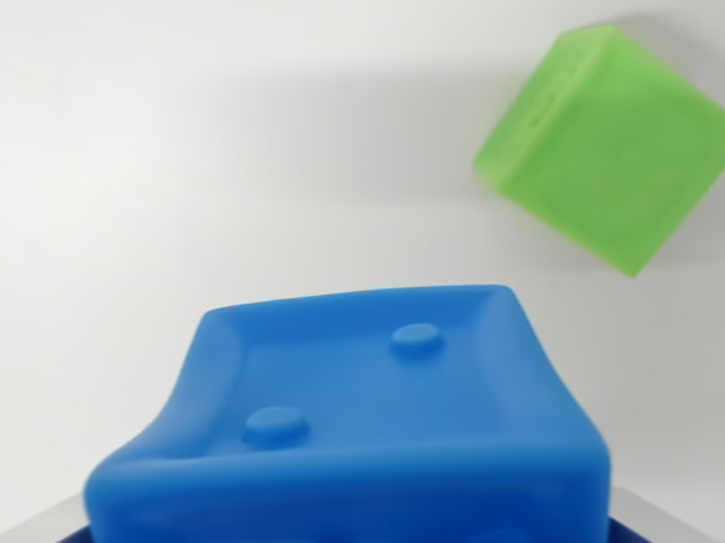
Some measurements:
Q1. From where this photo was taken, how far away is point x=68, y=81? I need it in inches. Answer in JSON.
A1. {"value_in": 9.4}

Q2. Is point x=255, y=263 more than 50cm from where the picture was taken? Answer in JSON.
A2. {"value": false}

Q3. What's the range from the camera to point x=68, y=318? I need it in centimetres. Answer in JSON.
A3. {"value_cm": 26.6}

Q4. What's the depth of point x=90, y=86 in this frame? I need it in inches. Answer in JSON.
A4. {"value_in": 9.5}

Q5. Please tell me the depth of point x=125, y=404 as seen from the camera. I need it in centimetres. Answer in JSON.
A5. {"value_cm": 27.6}

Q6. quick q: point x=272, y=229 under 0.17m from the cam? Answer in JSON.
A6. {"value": false}

